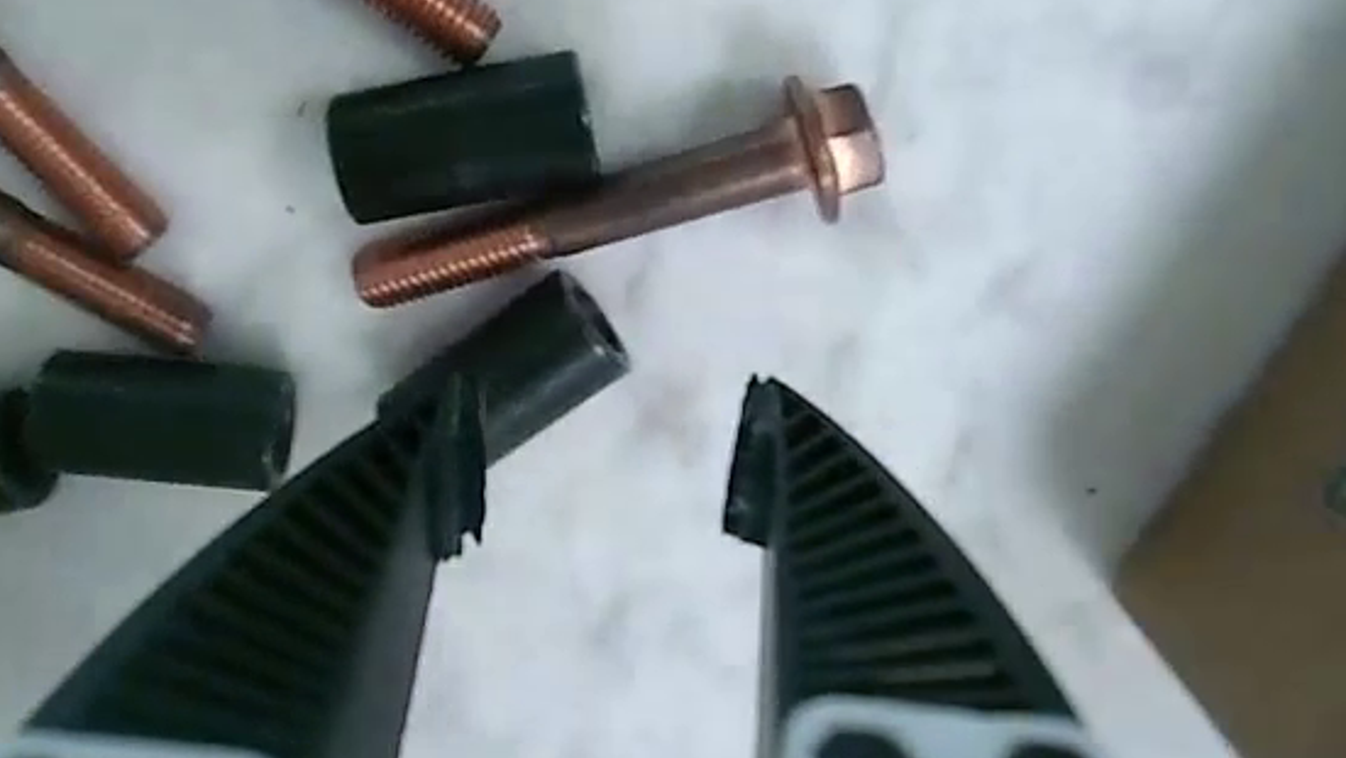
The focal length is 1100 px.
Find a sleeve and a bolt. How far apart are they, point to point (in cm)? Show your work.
Sleeve: pixel (462, 135), depth ≈ 13.3 cm
Bolt: pixel (626, 191), depth ≈ 14.0 cm
Offset across the image ≈ 2.1 cm
Depth offset = 14.0 − 13.3 = 0.7 cm
Straight-line distance = √(offset across the image² + depth offset²) = √(2.1² + 0.7²) = 2.2 cm
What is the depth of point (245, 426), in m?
0.15
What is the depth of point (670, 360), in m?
0.16
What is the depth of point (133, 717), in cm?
8.2
